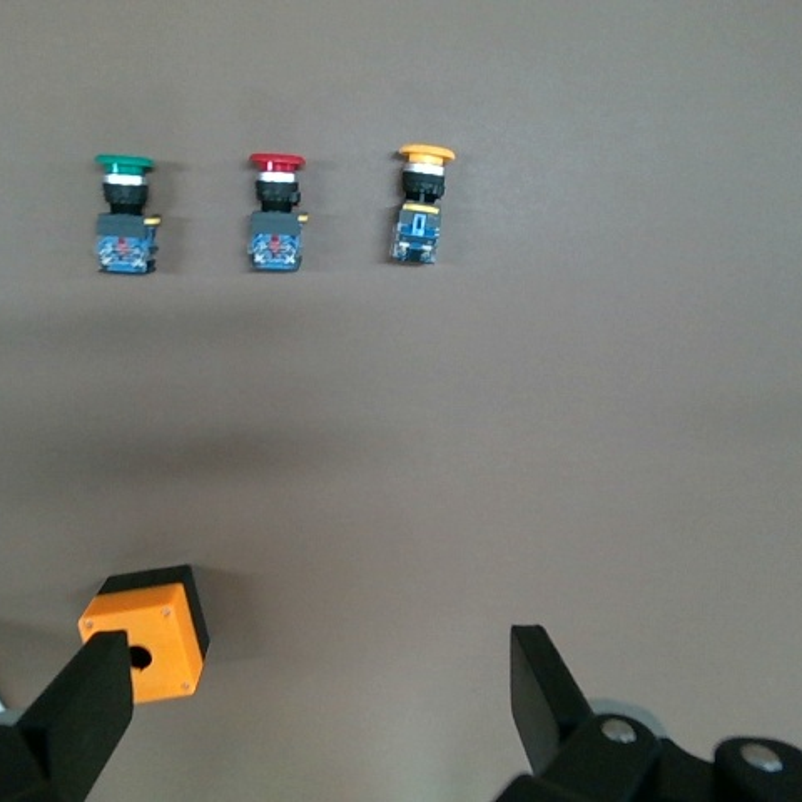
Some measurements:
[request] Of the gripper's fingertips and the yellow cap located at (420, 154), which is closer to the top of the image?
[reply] the yellow cap located at (420, 154)
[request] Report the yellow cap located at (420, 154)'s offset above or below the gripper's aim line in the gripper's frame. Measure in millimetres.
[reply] up: 196 millimetres
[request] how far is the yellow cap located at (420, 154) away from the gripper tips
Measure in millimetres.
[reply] 360 millimetres
